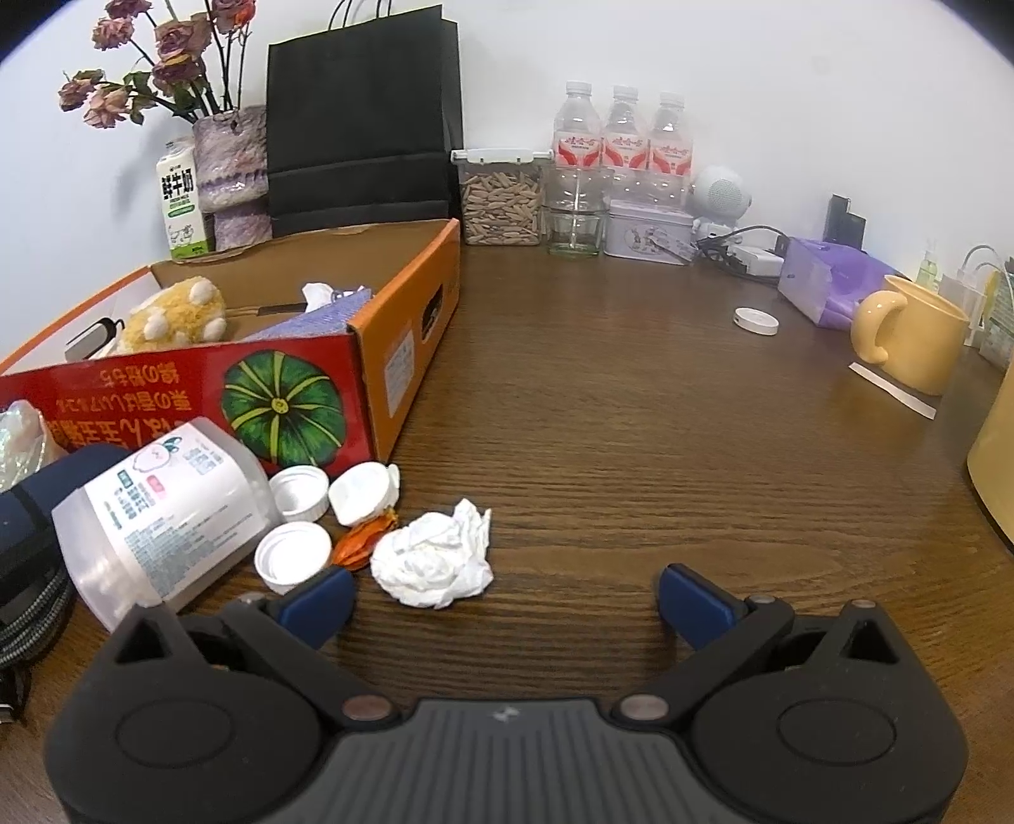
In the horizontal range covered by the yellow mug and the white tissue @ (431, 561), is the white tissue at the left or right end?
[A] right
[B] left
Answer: [B] left
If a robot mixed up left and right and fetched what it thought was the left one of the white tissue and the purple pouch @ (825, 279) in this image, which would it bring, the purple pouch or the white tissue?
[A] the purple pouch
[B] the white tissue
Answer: [A] the purple pouch
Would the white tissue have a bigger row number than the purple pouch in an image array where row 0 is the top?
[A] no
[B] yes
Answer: [B] yes
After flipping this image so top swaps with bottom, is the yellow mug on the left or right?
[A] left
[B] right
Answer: [B] right
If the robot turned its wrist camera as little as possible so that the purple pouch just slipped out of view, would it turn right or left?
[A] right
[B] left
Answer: [B] left
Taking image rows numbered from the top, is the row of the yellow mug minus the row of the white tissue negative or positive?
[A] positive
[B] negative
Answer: [B] negative
